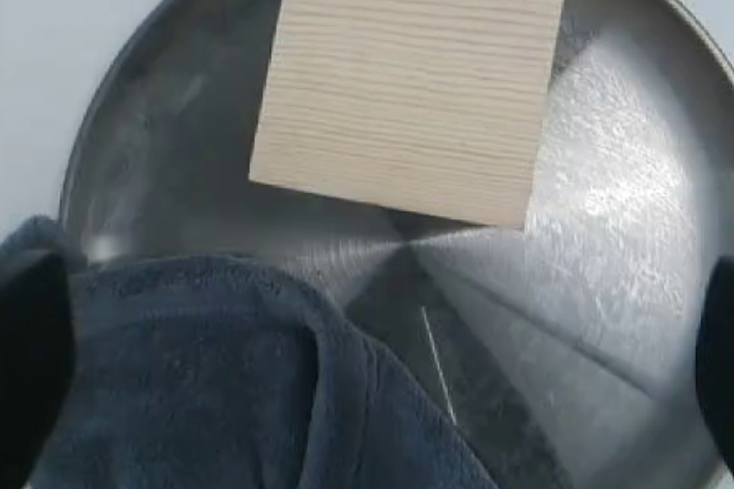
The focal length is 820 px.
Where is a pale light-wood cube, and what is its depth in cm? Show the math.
Location: (403, 102)
Edges: (273, 46), (546, 93)
Size in the image = sqrt((546 - 273)**2 + (93 - 46)**2) = 277 px
Physical size ~ 7.9 cm
Depth = focal length * physical size / size in the image = 820 * 7.9 / 277 = 23.4 cm
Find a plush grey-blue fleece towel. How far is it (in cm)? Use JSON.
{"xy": [237, 424], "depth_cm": 30.0}
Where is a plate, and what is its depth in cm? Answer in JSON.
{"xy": [548, 333], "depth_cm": 30.0}
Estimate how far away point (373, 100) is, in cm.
23.3
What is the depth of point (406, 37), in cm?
23.3
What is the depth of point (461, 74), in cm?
23.0
